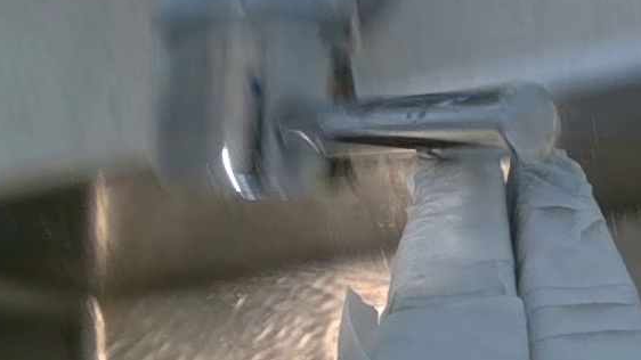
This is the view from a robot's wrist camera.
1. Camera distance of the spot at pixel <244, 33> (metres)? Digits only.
0.192
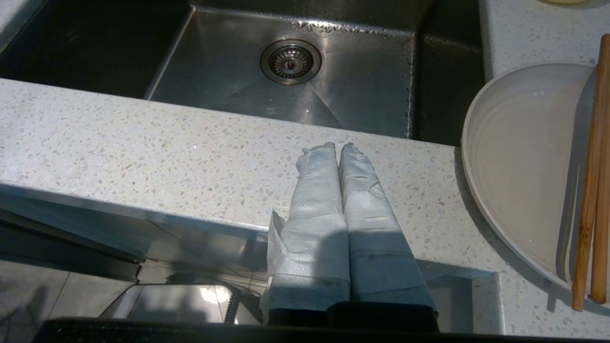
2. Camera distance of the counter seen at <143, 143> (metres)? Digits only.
0.266
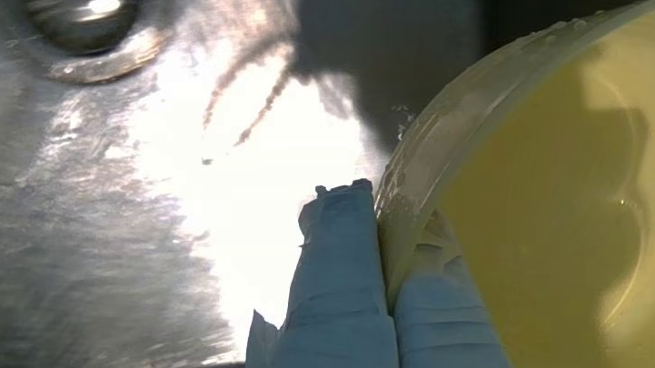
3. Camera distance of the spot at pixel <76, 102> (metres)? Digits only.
0.383
